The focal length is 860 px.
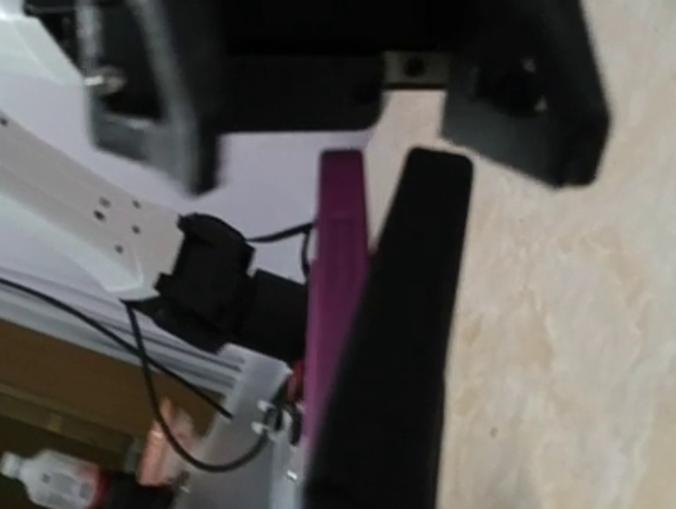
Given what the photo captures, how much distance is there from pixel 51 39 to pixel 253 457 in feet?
1.50

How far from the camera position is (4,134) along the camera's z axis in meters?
0.52

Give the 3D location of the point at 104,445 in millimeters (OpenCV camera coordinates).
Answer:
(-1847, 1502, 6615)

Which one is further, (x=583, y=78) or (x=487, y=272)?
(x=487, y=272)

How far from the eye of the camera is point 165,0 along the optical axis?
0.13 m

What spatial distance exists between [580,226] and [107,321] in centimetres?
71.4

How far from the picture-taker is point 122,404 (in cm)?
188.5

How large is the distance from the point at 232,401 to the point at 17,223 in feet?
1.43

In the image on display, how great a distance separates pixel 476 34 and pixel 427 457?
127 millimetres

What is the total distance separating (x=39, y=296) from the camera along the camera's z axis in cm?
91.3

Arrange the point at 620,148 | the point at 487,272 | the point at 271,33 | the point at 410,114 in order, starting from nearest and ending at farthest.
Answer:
the point at 271,33 → the point at 620,148 → the point at 487,272 → the point at 410,114

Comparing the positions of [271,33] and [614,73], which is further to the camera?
[614,73]

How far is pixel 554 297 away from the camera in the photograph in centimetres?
34.2

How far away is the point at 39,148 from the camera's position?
541 mm

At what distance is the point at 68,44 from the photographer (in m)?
0.32

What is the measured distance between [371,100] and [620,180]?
15.6cm

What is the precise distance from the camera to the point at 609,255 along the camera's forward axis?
314mm

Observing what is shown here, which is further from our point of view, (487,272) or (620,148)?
(487,272)

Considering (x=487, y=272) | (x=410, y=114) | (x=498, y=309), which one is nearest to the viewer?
(x=498, y=309)

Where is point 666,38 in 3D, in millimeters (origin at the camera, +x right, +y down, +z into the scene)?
(131, -86, 325)

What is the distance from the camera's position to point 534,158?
0.15 m

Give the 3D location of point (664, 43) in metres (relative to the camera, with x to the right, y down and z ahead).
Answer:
(0.130, -0.084, 0.326)

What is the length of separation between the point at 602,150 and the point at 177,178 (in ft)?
0.22
